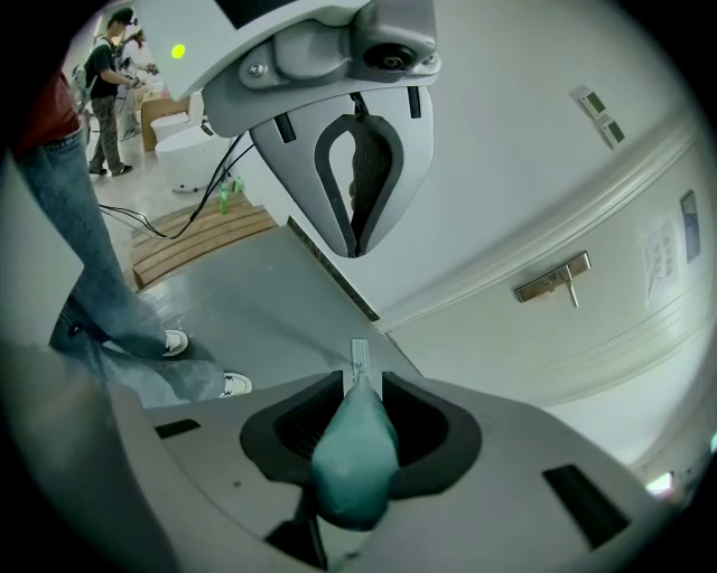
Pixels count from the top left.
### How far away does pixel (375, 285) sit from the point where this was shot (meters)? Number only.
1.095

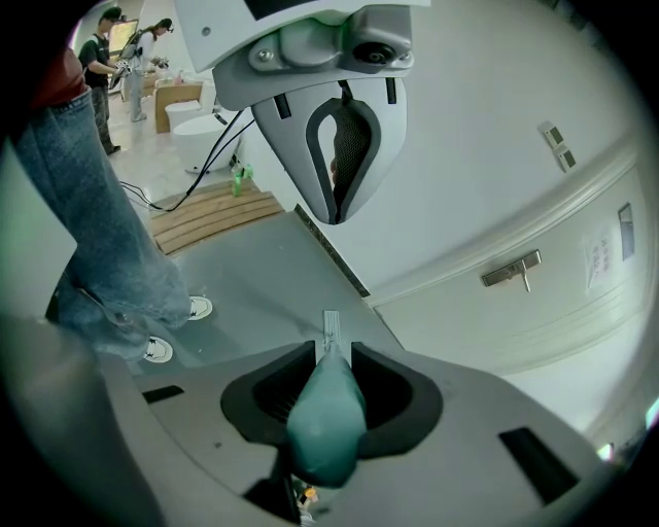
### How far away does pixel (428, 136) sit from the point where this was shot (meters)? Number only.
0.592

